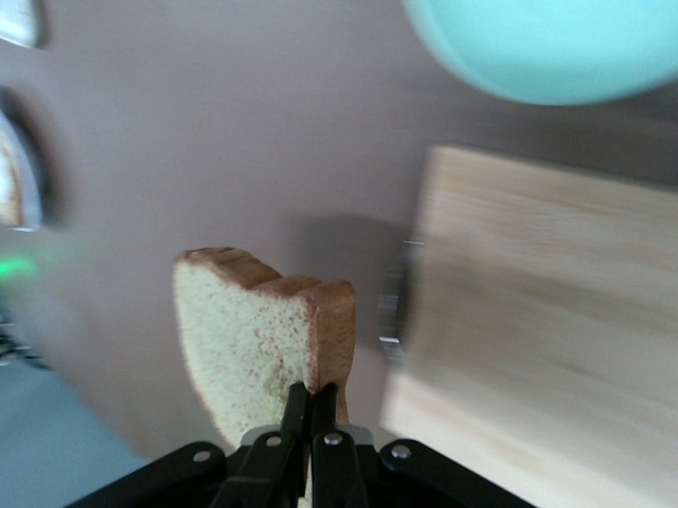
How far away does the slice at 260,339 sit from the point where this was shot? Use cm. No need to be exact. Don't use digits.
seventeen centimetres
Pixel 264,427 is how far from the camera? Use cm. No need to be exact. Don't use digits.
thirteen centimetres
Depth to pixel 338,72, please. Use cm. No need to be exact. Don't use digits.
twenty-seven centimetres
What's the length of the vector from pixel 448,476 to the slice at 260,339? Use cm. No need to be exact. Don't use digits.
ten centimetres
Ranking pixel 430,254 and pixel 366,362 by distance from the camera, which comes out farther?
pixel 366,362
